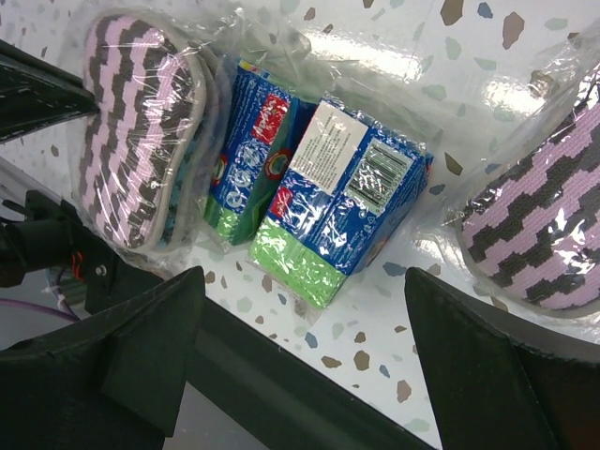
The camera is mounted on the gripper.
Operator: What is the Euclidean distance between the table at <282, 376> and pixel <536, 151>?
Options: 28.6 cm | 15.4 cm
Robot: 28.6 cm
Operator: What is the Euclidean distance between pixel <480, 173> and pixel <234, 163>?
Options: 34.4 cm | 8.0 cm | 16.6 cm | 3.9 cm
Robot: 16.6 cm
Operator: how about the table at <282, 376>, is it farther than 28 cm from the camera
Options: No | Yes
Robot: Yes
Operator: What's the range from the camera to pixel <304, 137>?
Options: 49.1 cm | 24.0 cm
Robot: 24.0 cm
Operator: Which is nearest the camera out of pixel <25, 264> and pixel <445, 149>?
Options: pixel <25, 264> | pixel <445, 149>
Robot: pixel <445, 149>
